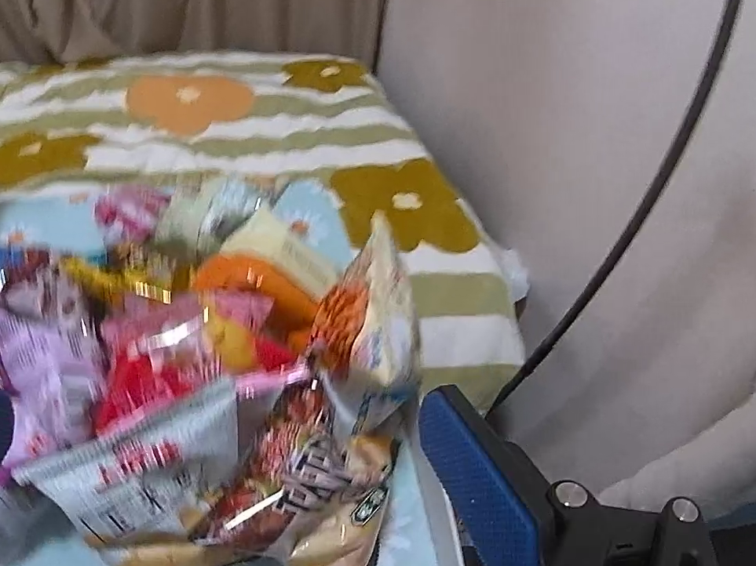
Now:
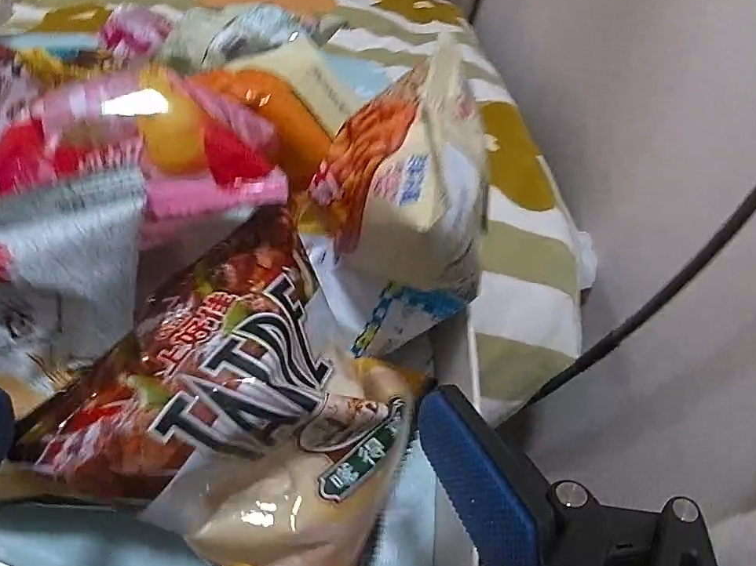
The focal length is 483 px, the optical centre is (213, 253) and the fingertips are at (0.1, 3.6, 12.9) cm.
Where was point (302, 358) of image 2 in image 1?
[336, 453]
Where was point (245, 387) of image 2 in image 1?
[319, 478]
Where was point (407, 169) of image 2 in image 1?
[371, 343]
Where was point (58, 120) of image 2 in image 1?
[157, 351]
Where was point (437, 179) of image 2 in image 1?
[389, 347]
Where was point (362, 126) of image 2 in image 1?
[336, 307]
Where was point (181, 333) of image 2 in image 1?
[272, 451]
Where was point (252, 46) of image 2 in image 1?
[231, 222]
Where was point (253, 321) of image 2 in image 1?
[314, 441]
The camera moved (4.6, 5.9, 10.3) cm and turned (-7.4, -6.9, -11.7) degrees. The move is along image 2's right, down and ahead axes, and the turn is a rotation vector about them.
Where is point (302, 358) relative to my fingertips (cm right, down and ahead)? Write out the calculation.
Same point in image 1: (336, 453)
Lens distortion: too large to triangulate
Depth by eye ≈ 11.9 cm
Right of the camera ≈ 2.3 cm
Down from the camera ≈ 2.7 cm
From the fingertips = (right, down, depth) - fingertips = (2.3, 2.7, 11.9) - (0.1, 3.6, 12.9) = (2.2, -0.9, -1.0) cm
Would closing now pinch that exact spot? maybe
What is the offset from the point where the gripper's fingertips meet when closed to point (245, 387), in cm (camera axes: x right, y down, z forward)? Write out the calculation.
Same point in image 1: (319, 478)
Lens distortion: large, but it mostly cancels out here
Corrected for the turn = (319, 478) rotated by (7.4, 6.9, 11.7) degrees = (333, 433)
Disparity in x = 333 - 245 = 88 px
Pixels from centre = 333 - 213 = 120 px
Depth = (focal length × move right - pixels from centre × move ahead) / disparity = (483 × 4.6 - 120 × 10.3) / 88 = (2221.8 - 1236) / 88 = 985.8 / 88 = 11.2 cm
Right of the camera = (x - centre x) × depth / focal length = (245 - 213) × 11.2 / 483 = 0.7 cm
Down from the camera = (y - centre y) × depth / focal length = (387 - 253) × 11.2 / 483 = 3.1 cm
From the fingertips = (right, down, depth) - fingertips = (0.7, 3.1, 11.2) - (0.1, 3.6, 12.9) = (0.6, -0.5, -1.7) cm
Would closing now pinch that exact spot? yes
